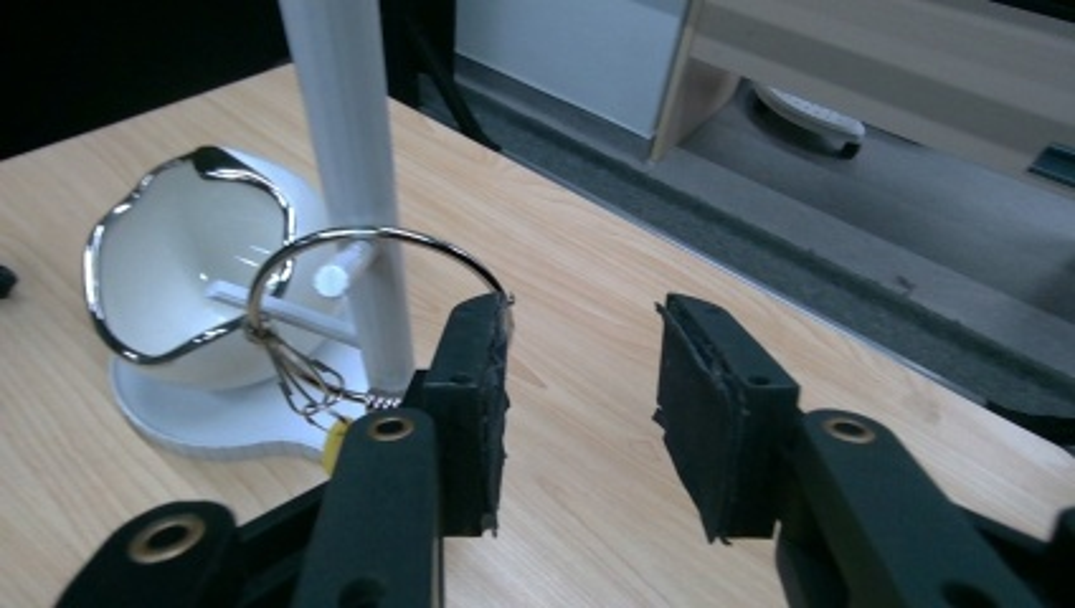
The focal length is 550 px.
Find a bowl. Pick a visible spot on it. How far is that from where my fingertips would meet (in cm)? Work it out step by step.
Where the fingertips would meet: pixel (580, 335), depth ≈ 11.2 cm
Bowl: pixel (219, 209), depth ≈ 33.1 cm
Forward = object depth - fingertip depth = 33.1 - 11.2 = 21.9 cm
Right of the fingertips ≈ -20.0 cm
Down from the fingertips ≈ -6.4 cm
Total distance = √(forward² + right² + down²) = √(21.9² + (-20.0)² + (-6.4)²) = 30.3 cm
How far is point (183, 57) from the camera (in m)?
1.18
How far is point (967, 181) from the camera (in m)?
1.72
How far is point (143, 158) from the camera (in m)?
0.48
